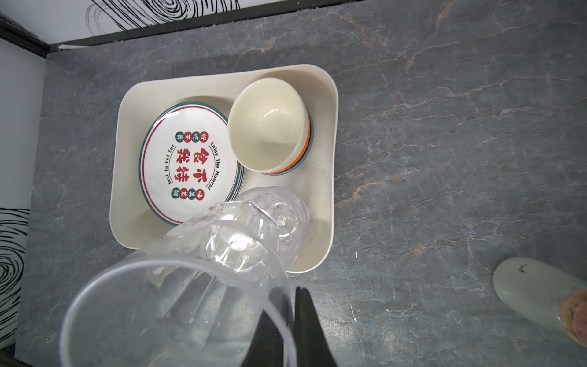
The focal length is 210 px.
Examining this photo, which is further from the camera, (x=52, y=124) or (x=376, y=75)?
(x=52, y=124)

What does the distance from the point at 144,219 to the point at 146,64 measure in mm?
309

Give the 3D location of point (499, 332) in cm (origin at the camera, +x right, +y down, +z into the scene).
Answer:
(27.5, 18.2, 26.4)

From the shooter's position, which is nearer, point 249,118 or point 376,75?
point 249,118

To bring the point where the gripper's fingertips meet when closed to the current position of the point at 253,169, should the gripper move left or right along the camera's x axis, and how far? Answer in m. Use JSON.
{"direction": "left", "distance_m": 0.043}

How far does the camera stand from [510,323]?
26.2cm

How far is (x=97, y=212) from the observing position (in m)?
0.450

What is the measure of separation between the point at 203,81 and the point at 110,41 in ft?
1.259

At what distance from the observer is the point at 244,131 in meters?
0.299

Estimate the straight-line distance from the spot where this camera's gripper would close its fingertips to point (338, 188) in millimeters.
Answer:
249

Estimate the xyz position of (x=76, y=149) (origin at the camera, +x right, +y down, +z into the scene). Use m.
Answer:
(-0.493, -0.072, 0.479)

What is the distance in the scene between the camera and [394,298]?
0.296 metres

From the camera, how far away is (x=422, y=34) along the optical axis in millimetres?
309

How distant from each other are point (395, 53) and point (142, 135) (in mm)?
451

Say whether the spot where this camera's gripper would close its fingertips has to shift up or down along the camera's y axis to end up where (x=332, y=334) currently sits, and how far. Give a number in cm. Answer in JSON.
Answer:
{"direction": "down", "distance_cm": 16.8}

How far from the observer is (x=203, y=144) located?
35.8 cm

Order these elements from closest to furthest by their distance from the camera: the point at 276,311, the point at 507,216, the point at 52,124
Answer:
the point at 276,311, the point at 507,216, the point at 52,124

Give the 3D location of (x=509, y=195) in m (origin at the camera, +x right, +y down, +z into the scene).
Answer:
(0.295, 0.017, 0.271)

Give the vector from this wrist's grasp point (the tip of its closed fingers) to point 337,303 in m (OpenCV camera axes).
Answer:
(0.079, 0.124, 0.221)

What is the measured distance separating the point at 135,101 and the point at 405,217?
1.554 feet

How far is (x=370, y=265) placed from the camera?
1.008ft

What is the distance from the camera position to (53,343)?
45.7 centimetres

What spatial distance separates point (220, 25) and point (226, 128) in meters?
0.217

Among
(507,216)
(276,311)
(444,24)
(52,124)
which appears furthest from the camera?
(52,124)

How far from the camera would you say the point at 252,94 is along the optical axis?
0.924ft

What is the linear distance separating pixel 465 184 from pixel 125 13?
0.720m
